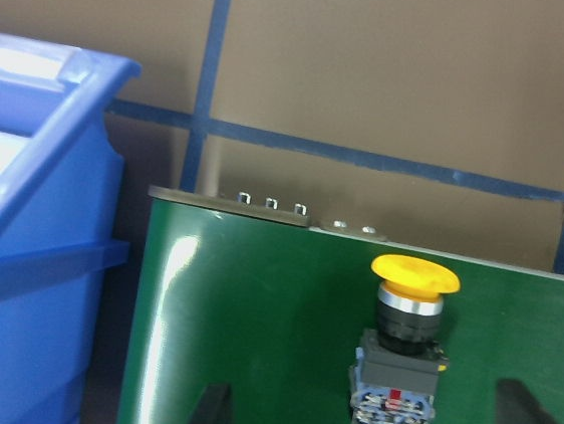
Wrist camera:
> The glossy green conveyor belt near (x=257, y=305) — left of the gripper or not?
yes
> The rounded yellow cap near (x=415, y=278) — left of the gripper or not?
no
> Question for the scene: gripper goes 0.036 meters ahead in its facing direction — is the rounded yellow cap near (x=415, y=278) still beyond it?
yes
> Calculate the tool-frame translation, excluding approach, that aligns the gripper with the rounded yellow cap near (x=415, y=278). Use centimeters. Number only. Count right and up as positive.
[3.1, 2.7]
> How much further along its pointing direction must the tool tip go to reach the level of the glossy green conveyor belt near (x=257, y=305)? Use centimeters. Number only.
7.7
